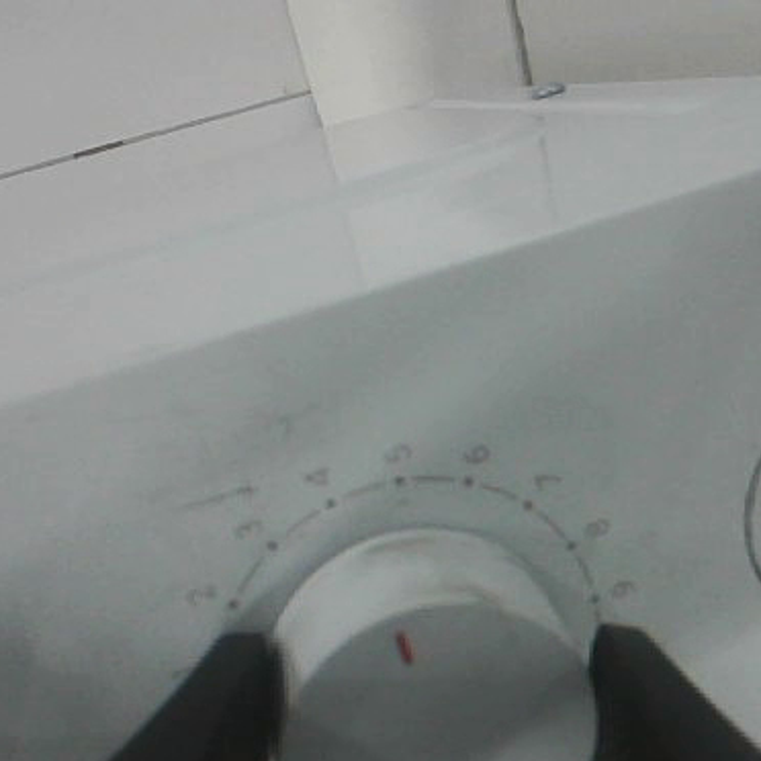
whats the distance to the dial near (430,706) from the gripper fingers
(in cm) Something like 1.2 cm.
